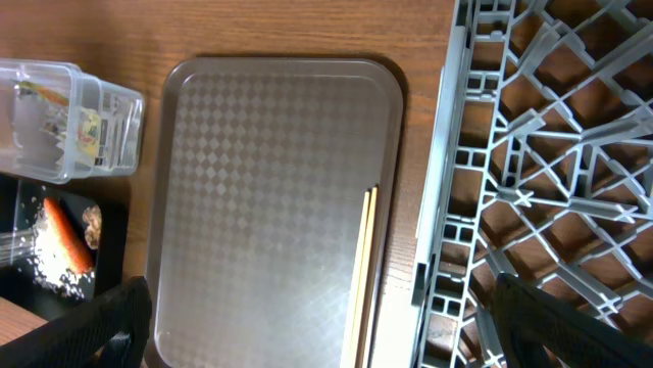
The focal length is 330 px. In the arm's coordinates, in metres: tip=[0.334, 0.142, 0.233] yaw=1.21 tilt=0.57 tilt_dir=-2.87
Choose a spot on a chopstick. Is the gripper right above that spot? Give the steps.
Chopstick: at (365, 233)
Spot straight below the gripper: (412, 224)
Offset right in the image ~ -0.045 m
Offset up in the image ~ -0.011 m
Image right, in the arm's axes = (cos(yaw), sin(yaw)) = (cos(1.21), sin(1.21)) = (0.353, 0.936)
Image up, in the arm's axes = (-sin(yaw), cos(yaw)) = (-0.936, 0.353)
Move = offset right * image right + offset up * image up = -0.045 * (0.353, 0.936) + (-0.011) * (-0.936, 0.353) = (-0.006, -0.046) m
Goal = tip + move = (0.334, 0.142) + (-0.006, -0.046) = (0.328, 0.096) m
Length of the move = sqrt((-0.006)**2 + (-0.046)**2) = 0.046 m
Lined up (within 0.02 m)? 0.046 >= 0.02, so no
